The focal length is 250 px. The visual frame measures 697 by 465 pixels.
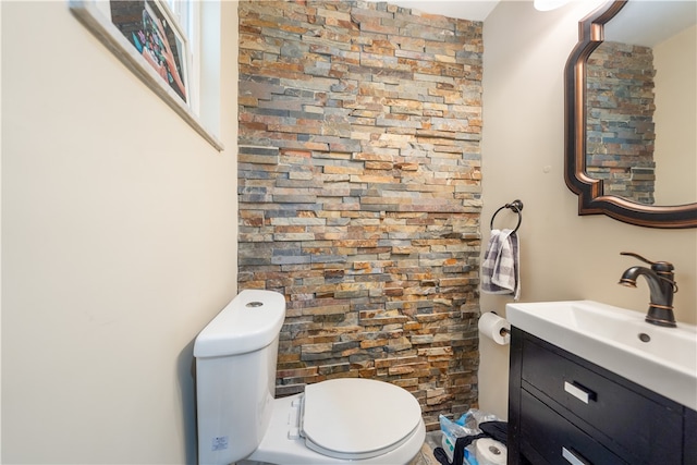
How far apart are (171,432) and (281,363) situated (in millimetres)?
710

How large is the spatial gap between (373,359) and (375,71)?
1641 millimetres

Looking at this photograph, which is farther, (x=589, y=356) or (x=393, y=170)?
(x=393, y=170)

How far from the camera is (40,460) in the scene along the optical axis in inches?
12.9

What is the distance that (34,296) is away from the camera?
0.32 metres

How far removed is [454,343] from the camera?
1525mm

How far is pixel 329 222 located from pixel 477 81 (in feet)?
4.15

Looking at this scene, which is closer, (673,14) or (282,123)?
(673,14)

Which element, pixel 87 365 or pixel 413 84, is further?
pixel 413 84

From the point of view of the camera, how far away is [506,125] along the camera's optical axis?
1.37 m

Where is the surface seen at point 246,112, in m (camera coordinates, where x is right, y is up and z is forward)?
(-0.52, 0.62, 1.29)

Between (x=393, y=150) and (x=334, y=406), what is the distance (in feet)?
4.22

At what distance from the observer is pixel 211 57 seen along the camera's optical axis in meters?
1.03

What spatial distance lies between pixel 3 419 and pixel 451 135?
5.82ft

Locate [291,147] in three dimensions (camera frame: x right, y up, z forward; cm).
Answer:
(-30, 45, 133)

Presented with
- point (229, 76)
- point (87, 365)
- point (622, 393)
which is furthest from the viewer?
point (229, 76)

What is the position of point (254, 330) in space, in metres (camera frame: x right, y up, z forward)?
(-0.28, -0.29, 0.75)

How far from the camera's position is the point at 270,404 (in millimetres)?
970

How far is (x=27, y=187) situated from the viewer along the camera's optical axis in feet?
1.03

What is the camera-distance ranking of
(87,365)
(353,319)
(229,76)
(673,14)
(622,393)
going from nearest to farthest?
(87,365) → (622,393) → (673,14) → (229,76) → (353,319)

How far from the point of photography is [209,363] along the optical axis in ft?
2.31

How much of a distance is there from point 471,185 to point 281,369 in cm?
152

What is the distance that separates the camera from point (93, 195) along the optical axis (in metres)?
0.40
